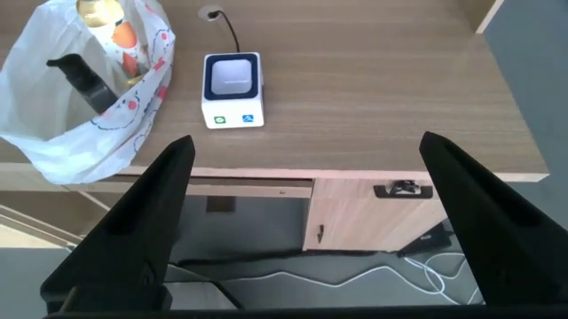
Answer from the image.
- the scanner near (x=232, y=89) depth value: 456 mm
- Euclidean the scanner near (x=232, y=89)–point (x=28, y=228): 865 mm
- sensor-to-point (x=457, y=270) distance: 1072 mm
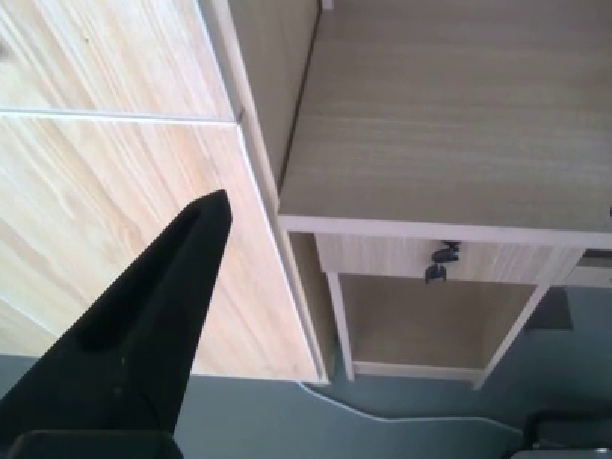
- point (x=330, y=138) depth value: 532 mm
- Euclidean point (x=568, y=94)–point (x=106, y=109): 471 mm
- sensor-to-point (x=520, y=275) distance: 554 mm
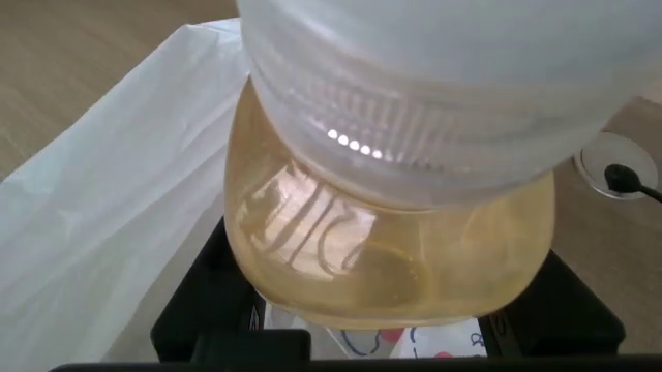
- point (x=107, y=200) depth value: 155 mm
- Euclidean point (x=23, y=32)–point (x=144, y=244): 327 mm
- sensor-to-point (x=200, y=149) distance: 187 mm
